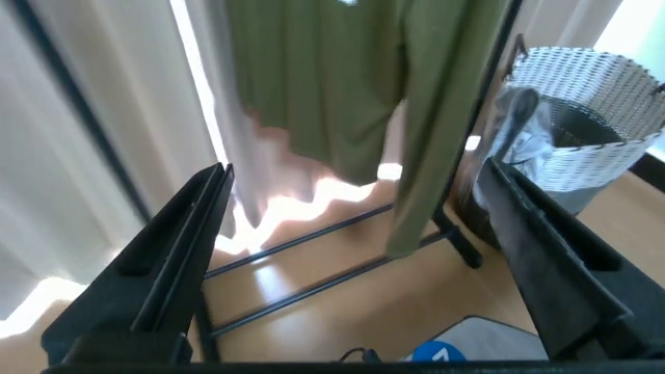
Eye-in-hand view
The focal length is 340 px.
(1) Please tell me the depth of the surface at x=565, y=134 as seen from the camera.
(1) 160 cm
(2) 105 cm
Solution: 2
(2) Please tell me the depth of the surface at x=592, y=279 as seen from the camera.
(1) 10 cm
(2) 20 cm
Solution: 1
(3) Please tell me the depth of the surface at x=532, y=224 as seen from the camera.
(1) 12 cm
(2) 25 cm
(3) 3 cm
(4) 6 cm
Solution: 1
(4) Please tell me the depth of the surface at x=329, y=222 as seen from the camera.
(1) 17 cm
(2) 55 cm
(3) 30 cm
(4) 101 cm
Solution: 4
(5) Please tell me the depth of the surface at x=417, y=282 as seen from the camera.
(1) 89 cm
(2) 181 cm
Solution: 1
